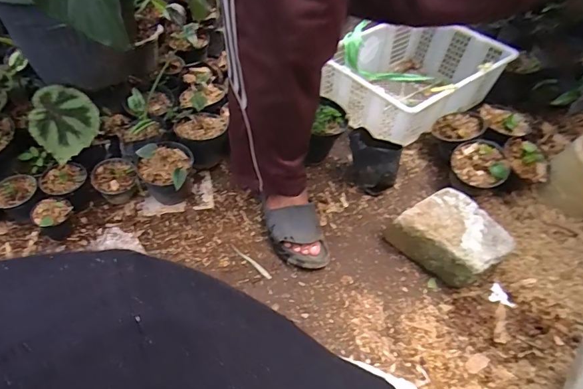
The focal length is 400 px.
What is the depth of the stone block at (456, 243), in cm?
92.0
